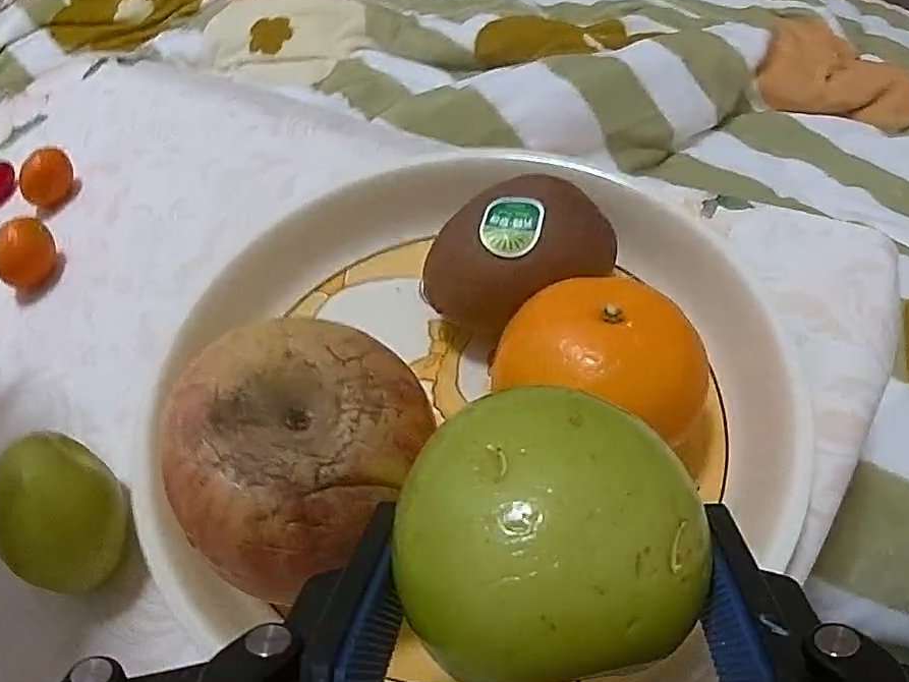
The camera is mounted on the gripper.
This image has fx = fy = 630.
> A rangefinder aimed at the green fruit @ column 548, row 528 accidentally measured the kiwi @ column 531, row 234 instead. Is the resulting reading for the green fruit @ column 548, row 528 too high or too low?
too high
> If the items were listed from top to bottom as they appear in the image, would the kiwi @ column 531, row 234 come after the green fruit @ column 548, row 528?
no
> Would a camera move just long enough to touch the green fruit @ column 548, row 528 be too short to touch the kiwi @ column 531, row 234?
yes
